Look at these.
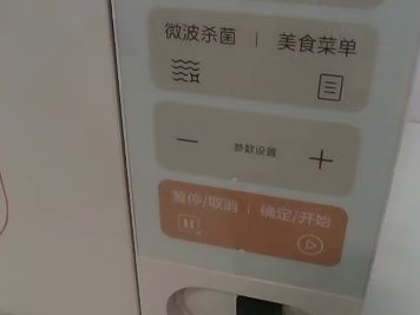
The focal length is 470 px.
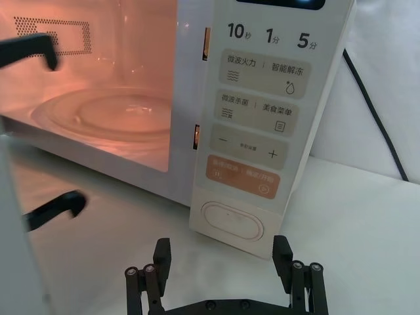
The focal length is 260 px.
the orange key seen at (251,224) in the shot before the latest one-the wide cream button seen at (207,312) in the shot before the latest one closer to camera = the orange key
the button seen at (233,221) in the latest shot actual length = 6 centimeters
